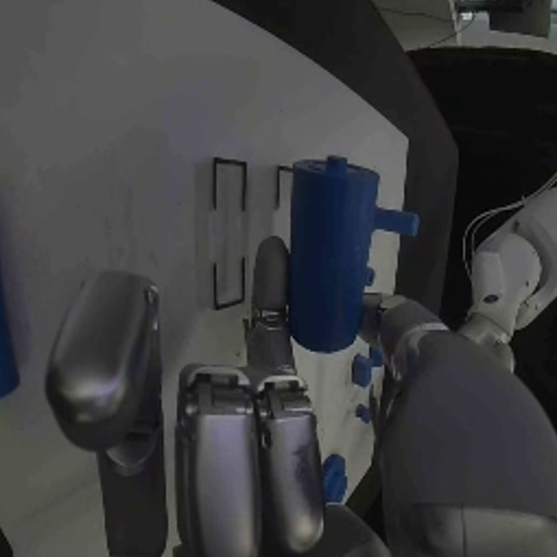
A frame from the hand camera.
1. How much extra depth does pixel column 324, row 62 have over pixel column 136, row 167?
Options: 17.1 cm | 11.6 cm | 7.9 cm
7.9 cm
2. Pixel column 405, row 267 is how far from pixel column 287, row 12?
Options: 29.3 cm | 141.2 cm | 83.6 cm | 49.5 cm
29.3 cm
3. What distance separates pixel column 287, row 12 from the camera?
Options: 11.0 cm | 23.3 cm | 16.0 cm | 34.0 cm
16.0 cm
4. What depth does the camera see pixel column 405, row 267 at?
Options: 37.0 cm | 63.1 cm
37.0 cm
